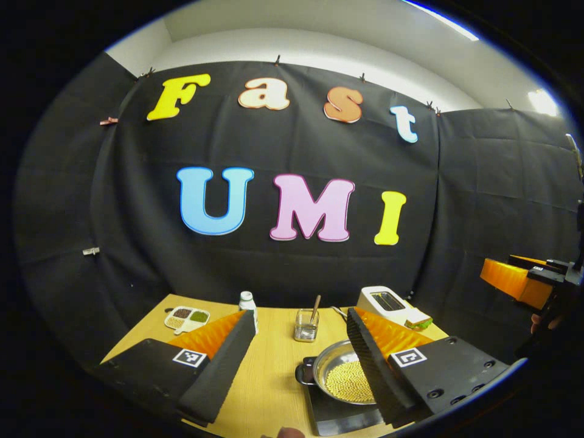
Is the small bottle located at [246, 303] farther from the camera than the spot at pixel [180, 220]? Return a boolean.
False
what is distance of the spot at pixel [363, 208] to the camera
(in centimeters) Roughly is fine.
82 cm.
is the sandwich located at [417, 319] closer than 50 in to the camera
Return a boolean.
True
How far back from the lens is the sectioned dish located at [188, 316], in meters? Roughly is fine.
0.57 m.
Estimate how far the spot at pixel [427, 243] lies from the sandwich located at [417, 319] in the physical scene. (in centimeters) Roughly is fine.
58 cm.
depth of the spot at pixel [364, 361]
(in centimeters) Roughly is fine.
8 cm.
